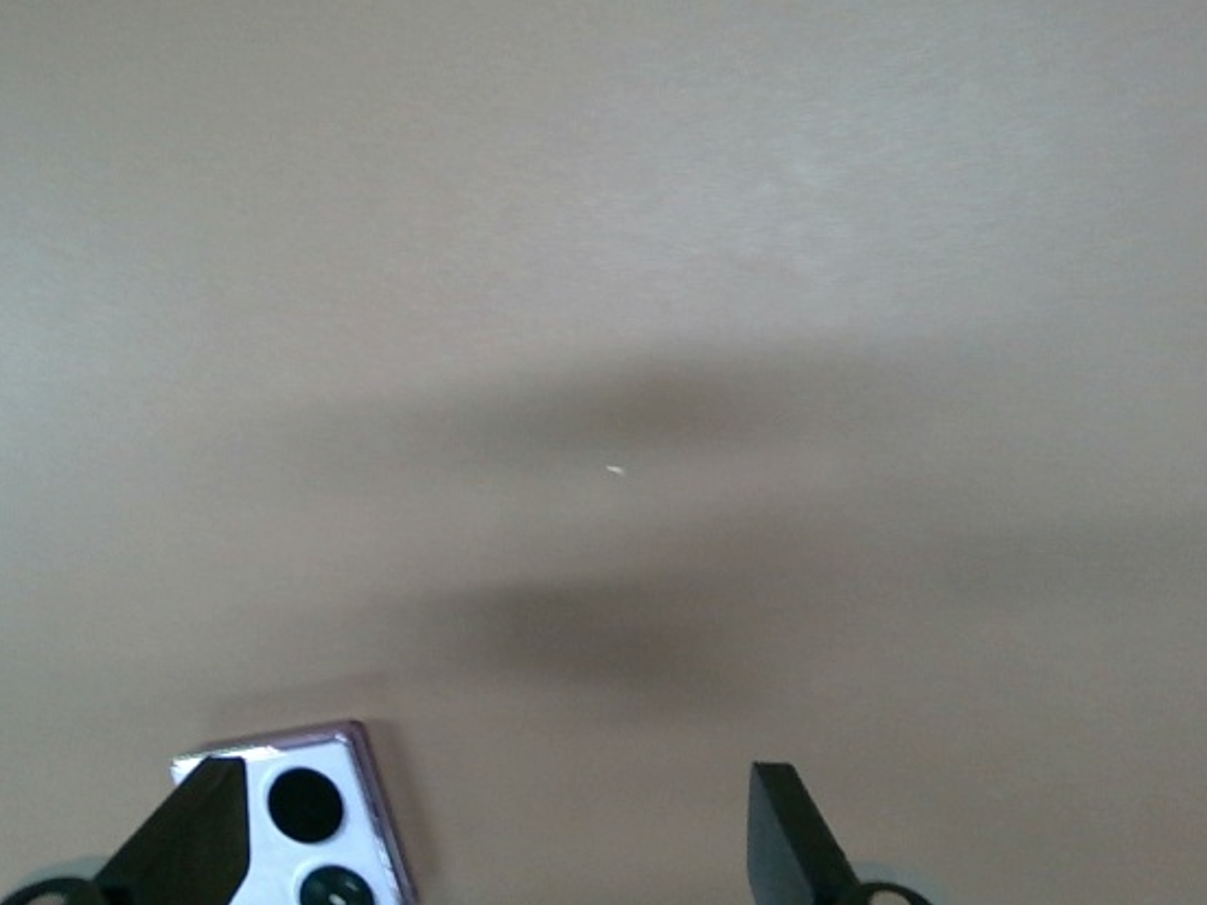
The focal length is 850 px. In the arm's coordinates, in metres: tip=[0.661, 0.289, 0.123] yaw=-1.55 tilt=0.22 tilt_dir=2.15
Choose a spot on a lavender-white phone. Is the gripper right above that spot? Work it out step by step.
Lavender-white phone: at (320, 855)
Spot straight below the gripper: (596, 563)
Gap right in the picture ≈ -0.101 m
Gap up in the picture ≈ -0.112 m
Picture right, in the arm's axes = (cos(yaw), sin(yaw)) = (cos(-1.55), sin(-1.55)) = (0.021, -1.000)
Picture up, in the arm's axes = (-sin(yaw), cos(yaw)) = (1.000, 0.021)
Move = gap right · picture right + gap up · picture up = -0.101 · (0.021, -1.000) + (-0.112) · (1.000, 0.021) = (-0.114, 0.099) m
Target = tip + move = (0.661, 0.289) + (-0.114, 0.099) = (0.547, 0.388) m
Length of the move = √((-0.114)² + 0.099²) = 0.151 m
Lined up (within 0.02 m)? 0.151 ≥ 0.02, so no
